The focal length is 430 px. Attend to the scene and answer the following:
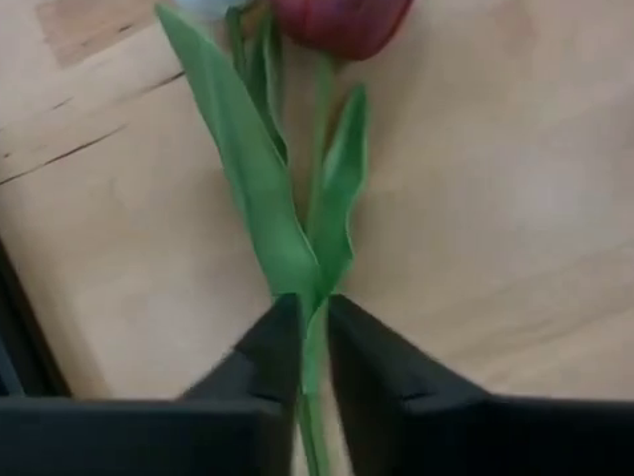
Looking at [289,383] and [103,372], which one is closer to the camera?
[289,383]

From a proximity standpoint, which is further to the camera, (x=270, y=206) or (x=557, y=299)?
(x=557, y=299)

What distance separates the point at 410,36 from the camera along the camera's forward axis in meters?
0.15

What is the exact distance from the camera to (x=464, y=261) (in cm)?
16.0

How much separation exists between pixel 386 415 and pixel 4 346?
16.1cm

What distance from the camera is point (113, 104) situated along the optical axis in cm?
15.7

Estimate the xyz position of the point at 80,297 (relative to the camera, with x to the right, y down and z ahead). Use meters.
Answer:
(-0.096, 0.024, 0.166)

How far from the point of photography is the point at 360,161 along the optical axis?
0.14m

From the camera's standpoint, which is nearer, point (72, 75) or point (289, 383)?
point (289, 383)

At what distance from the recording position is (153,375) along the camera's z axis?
16.8cm

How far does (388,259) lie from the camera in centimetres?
16.1

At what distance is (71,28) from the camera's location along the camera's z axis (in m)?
0.15

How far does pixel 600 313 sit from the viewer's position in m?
0.16

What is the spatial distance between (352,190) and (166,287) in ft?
0.27

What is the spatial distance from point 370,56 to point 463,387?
109mm

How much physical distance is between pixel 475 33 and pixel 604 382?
5.20 inches

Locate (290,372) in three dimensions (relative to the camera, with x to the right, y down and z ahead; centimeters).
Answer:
(-0.4, 2.2, 7.0)
